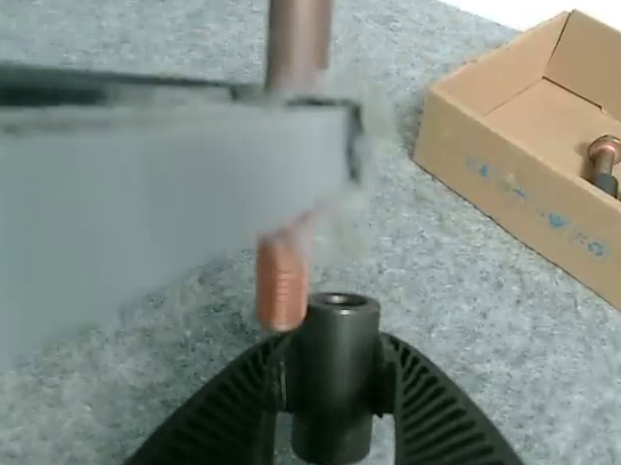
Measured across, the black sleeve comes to 2.3 cm.
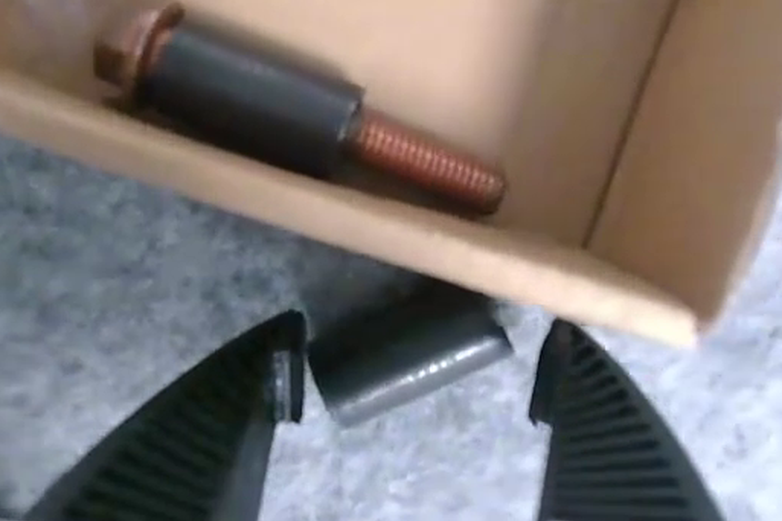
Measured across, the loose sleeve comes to 1.9 cm.
